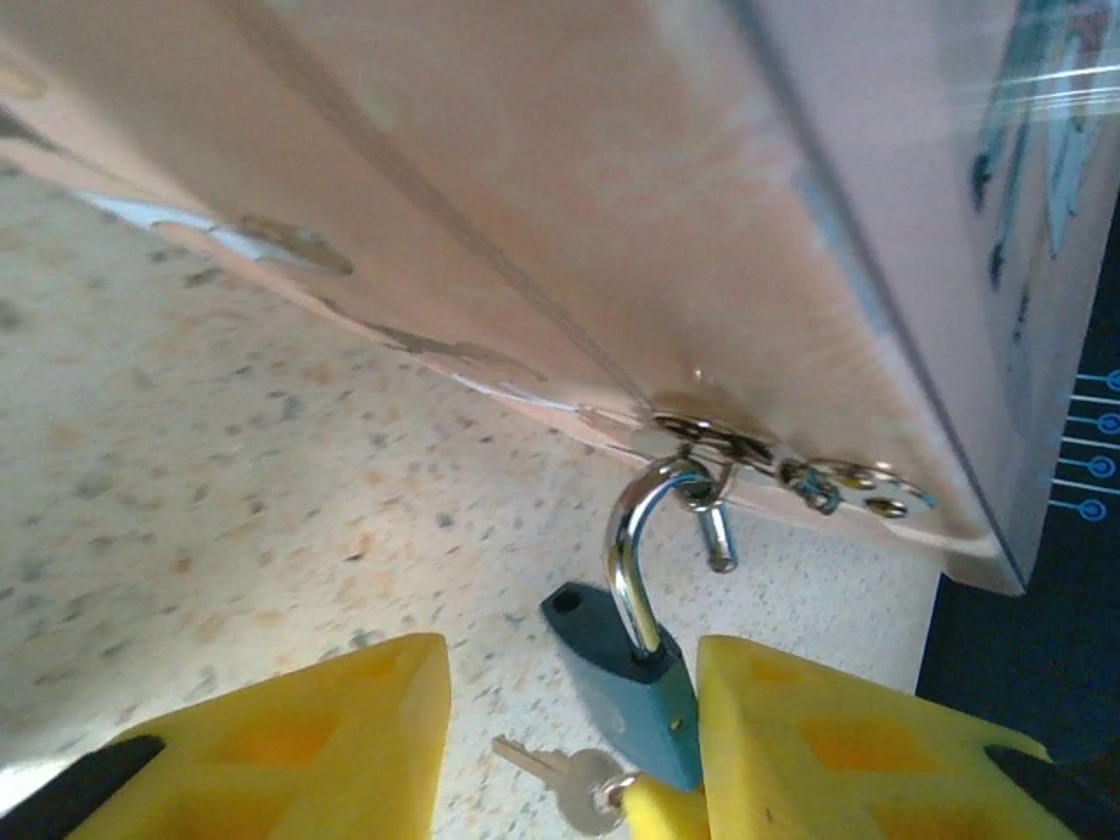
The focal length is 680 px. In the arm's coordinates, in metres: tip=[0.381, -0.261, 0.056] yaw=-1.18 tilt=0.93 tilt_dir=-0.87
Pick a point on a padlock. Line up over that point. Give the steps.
Padlock: pixel (639, 692)
Spot straight below the gripper: (569, 669)
Offset right in the picture ~ 0.005 m
Offset up in the picture ~ -0.003 m
Picture right, in the arm's axes = (cos(yaw), sin(yaw)) = (cos(-1.18), sin(-1.18)) = (0.381, -0.925)
Picture up, in the arm's axes = (-sin(yaw), cos(yaw)) = (0.925, 0.381)
Move = offset right * picture right + offset up * picture up = 0.005 * (0.381, -0.925) + (-0.003) * (0.925, 0.381) = (-0.001, -0.006) m
Target = tip + move = (0.381, -0.261) + (-0.001, -0.006) = (0.380, -0.267) m
Length of the move = sqrt((-0.001)**2 + (-0.006)**2) = 0.006 m
Already lined up (within 0.02 m)? 0.006 < 0.02, so yes
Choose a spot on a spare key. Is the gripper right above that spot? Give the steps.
Spare key: pixel (560, 779)
Spot straight below the gripper: (569, 669)
Offset right in the picture ~ 0.016 m
Offset up in the picture ~ -0.037 m
Picture right, in the arm's axes = (cos(yaw), sin(yaw)) = (cos(-1.18), sin(-1.18)) = (0.381, -0.925)
Picture up, in the arm's axes = (-sin(yaw), cos(yaw)) = (0.925, 0.381)
Move = offset right * picture right + offset up * picture up = 0.016 * (0.381, -0.925) + (-0.037) * (0.925, 0.381) = (-0.028, -0.029) m
Target = tip + move = (0.381, -0.261) + (-0.028, -0.029) = (0.353, -0.290) m
Length of the move = sqrt((-0.028)**2 + (-0.029)**2) = 0.040 m
Lined up (within 0.02 m)? 0.040 >= 0.02, so no
